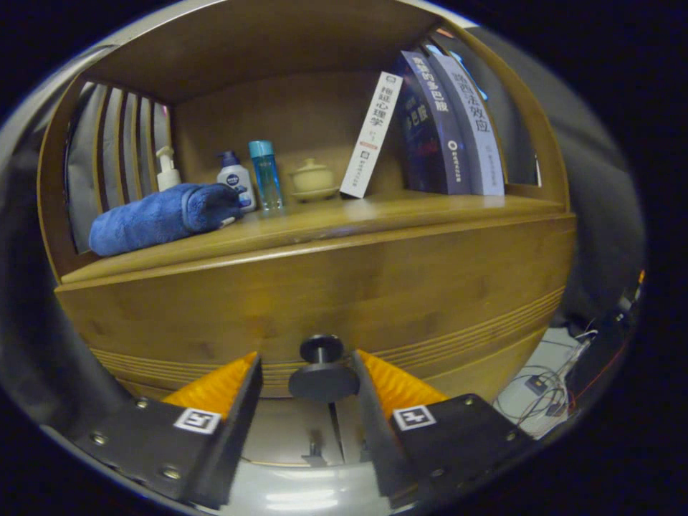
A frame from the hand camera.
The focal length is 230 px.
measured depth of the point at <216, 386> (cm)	8
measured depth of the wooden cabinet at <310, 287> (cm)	13
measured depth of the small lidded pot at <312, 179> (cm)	34
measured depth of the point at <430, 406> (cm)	7
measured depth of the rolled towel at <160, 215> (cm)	16
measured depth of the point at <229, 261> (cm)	12
